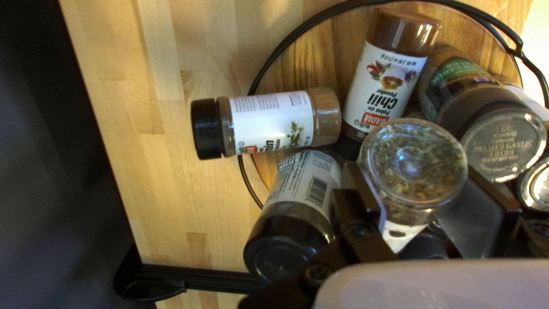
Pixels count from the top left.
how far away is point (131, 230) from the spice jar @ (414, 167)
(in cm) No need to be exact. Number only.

40

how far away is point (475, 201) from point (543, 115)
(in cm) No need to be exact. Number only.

11

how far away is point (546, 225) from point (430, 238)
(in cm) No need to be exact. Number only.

11

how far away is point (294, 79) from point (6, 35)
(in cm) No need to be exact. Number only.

37

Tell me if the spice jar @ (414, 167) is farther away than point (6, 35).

No.

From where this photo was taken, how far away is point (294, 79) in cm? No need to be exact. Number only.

30

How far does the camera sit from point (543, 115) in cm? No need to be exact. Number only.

20

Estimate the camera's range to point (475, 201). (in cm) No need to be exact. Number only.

13

